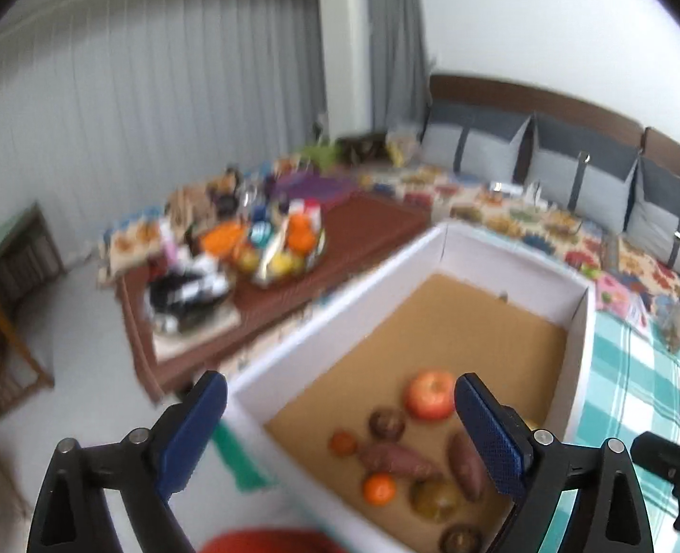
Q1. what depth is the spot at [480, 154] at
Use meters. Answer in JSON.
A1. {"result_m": 1.25}

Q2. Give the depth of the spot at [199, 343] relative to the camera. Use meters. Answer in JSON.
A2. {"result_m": 0.55}

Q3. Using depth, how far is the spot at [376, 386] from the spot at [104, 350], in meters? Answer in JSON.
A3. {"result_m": 1.94}

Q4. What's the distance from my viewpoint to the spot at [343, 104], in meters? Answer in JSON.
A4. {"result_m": 1.60}

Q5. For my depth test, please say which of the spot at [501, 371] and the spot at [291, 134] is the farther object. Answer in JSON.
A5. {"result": "spot at [291, 134]"}

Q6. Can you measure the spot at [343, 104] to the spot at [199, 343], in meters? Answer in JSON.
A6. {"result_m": 1.63}

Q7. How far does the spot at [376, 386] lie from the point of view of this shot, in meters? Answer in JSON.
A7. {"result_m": 0.36}

